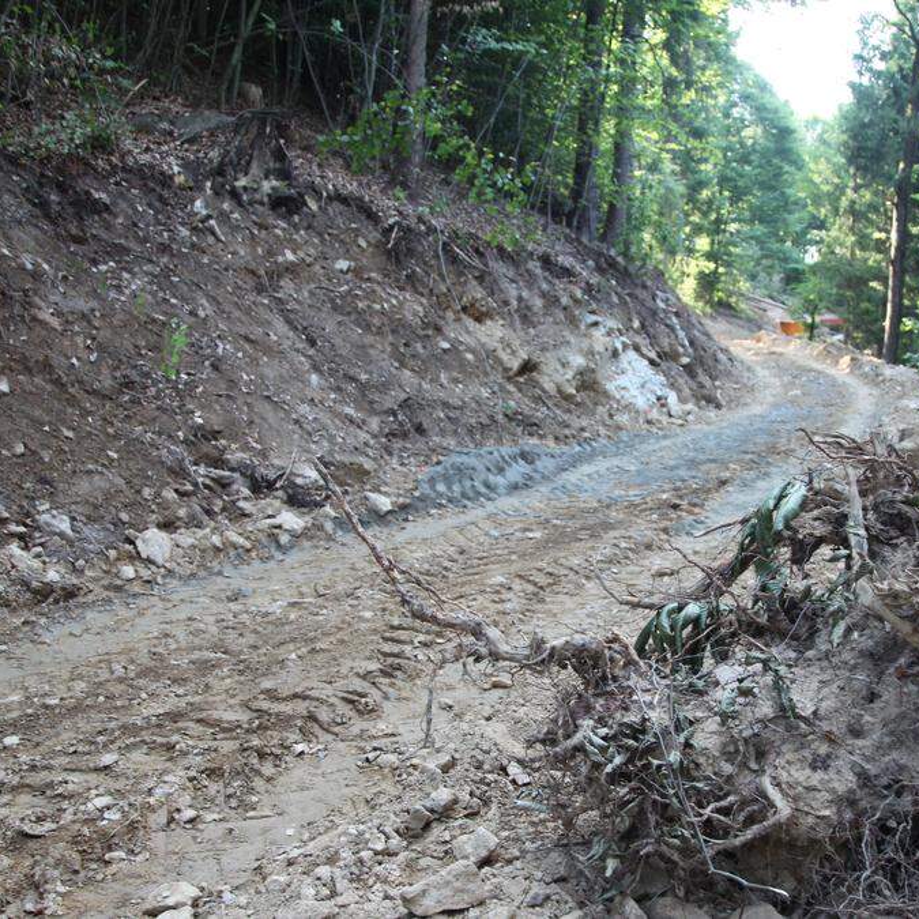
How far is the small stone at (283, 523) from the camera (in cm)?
600.0
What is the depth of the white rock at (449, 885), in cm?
255.7
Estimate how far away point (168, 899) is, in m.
2.592
